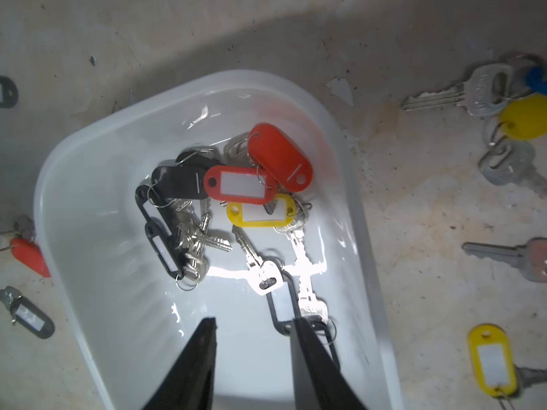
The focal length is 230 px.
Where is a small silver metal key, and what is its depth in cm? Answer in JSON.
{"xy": [470, 94], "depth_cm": 12.9}
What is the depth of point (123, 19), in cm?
15.8
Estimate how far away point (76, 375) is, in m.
0.24
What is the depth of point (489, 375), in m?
0.15
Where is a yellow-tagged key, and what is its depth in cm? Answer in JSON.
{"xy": [247, 215], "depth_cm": 16.4}
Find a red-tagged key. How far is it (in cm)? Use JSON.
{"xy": [272, 150], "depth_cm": 14.4}
